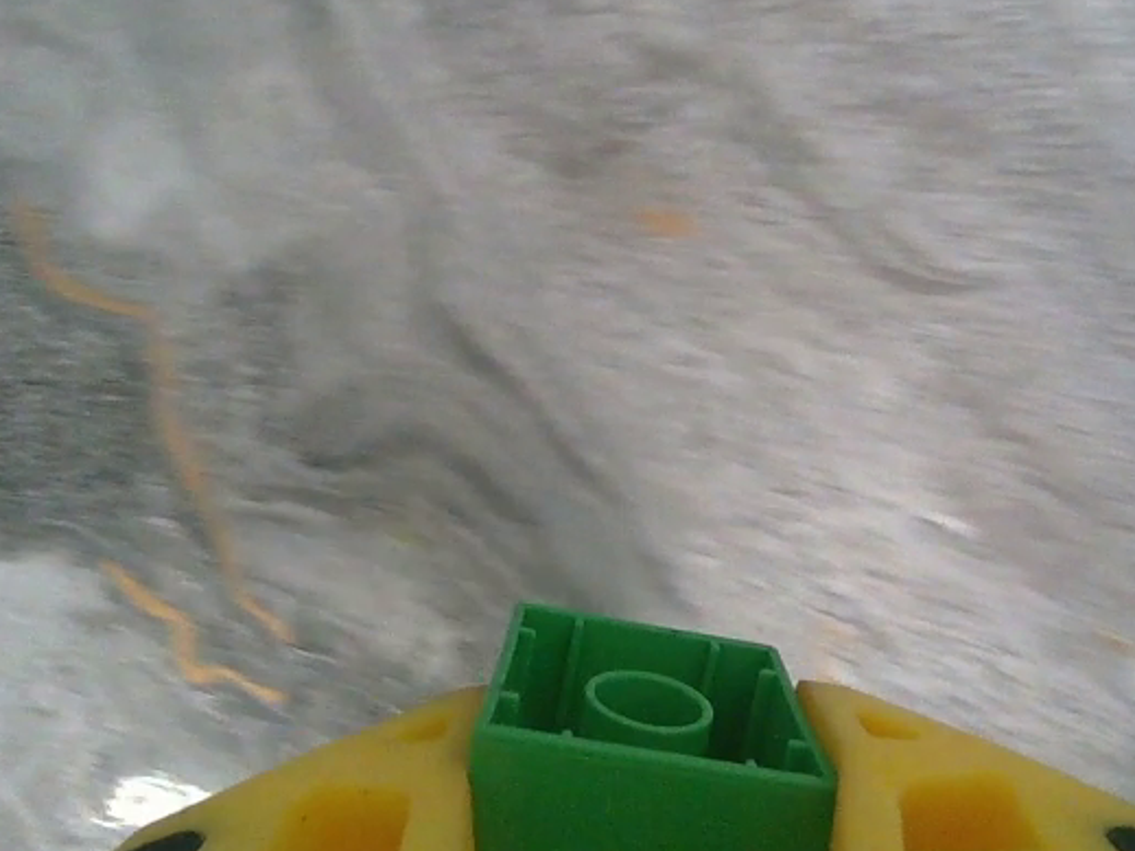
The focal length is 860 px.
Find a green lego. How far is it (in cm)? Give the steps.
Pixel: (654, 782)
Opposite edges: (471, 775), (834, 775)
Span in the image = 834 - 471 = 363 px
Actual span ≈ 3.0 cm
Depth = focal length × actual span / span in the image = 860 × 3.0 / 363 = 7.1 cm
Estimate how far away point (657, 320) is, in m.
0.121
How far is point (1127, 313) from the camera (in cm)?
13.7
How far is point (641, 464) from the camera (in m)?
0.123
